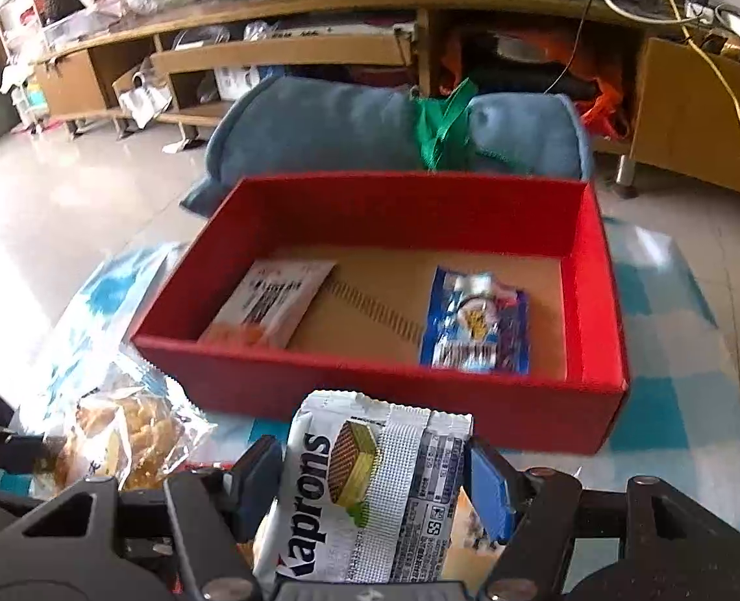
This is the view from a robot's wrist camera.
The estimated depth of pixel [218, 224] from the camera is 0.361 metres.
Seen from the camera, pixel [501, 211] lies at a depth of 0.360 metres.
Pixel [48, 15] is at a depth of 1.290 metres.
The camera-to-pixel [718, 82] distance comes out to 0.574 metres.
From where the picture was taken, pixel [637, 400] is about 0.273 metres away.
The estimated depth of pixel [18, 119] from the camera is 2.031 metres.
